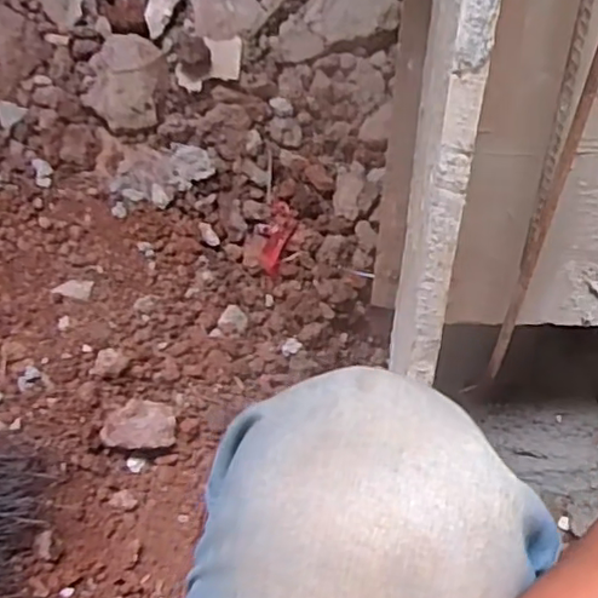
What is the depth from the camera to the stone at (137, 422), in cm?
60.0
